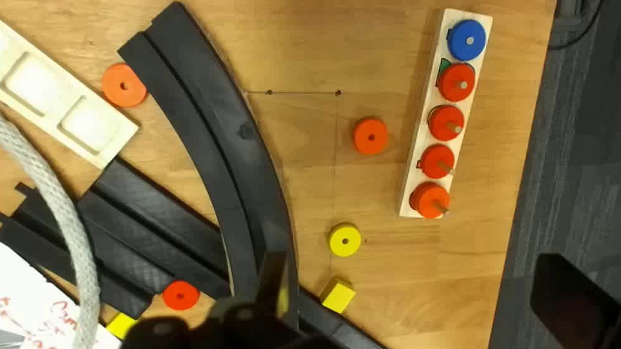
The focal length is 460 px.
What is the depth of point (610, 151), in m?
1.481
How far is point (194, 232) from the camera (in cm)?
46.4
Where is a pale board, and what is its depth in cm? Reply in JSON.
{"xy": [414, 178], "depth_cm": 50.1}
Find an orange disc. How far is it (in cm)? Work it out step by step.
Pixel: (122, 85)
Edges: (107, 98), (137, 75)
Size in the image = √((137 − 107)² + (98 − 75)²) = 38 px
Real size ≈ 3.3 cm
Distance from the camera = focal length × real size / size in the image = 460 × 3.3 / 38 = 39.9 cm
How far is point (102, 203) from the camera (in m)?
0.432
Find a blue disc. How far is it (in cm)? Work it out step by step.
Pixel: (467, 34)
Edges: (449, 51), (483, 29)
Size in the image = √((483 − 449)² + (51 − 29)²) = 40 px
Real size ≈ 3.7 cm
Distance from the camera = focal length × real size / size in the image = 460 × 3.7 / 40 = 42.5 cm
